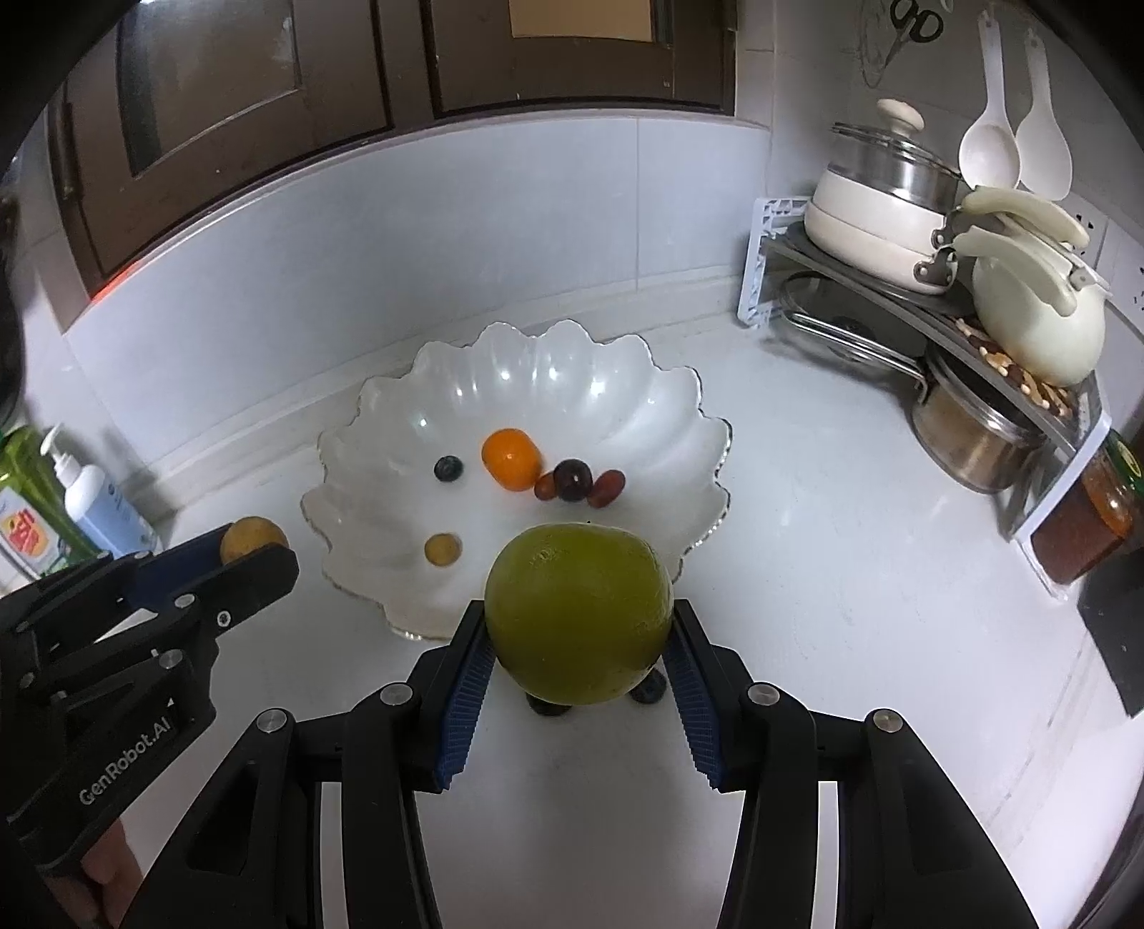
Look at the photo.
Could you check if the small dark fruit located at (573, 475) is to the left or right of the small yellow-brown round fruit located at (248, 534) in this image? right
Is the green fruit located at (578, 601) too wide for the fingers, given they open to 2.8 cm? Yes.
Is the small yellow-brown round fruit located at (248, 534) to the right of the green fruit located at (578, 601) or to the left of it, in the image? left
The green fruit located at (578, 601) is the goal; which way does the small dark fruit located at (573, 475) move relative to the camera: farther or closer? closer
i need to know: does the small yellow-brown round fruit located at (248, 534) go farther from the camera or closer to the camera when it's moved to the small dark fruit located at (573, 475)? farther
